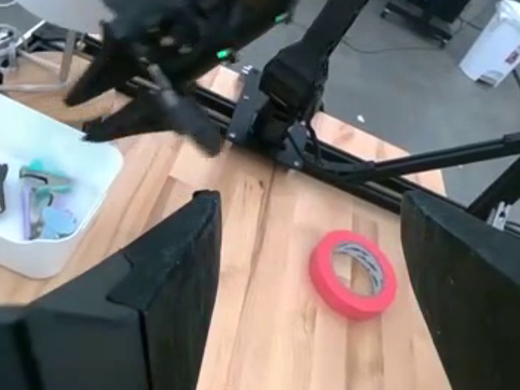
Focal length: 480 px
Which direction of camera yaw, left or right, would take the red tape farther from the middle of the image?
left
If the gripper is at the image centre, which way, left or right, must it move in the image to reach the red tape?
right
